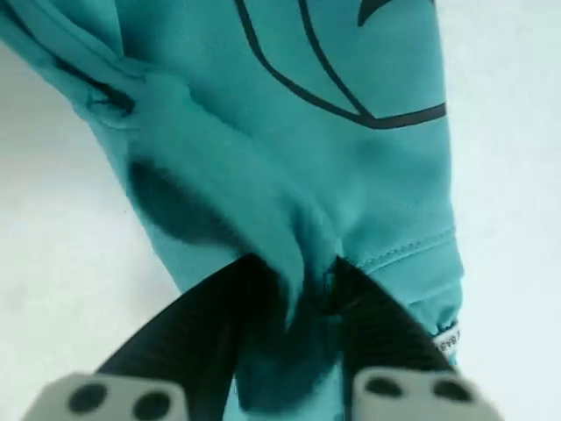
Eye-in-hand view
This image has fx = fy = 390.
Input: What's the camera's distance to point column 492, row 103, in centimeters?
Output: 16.3 cm
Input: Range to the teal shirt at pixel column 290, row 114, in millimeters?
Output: 139 mm
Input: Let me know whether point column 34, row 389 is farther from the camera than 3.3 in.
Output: yes
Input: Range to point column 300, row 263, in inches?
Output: 5.5 in
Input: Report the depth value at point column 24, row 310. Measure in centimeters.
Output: 15.0 cm
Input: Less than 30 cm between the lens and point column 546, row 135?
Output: yes
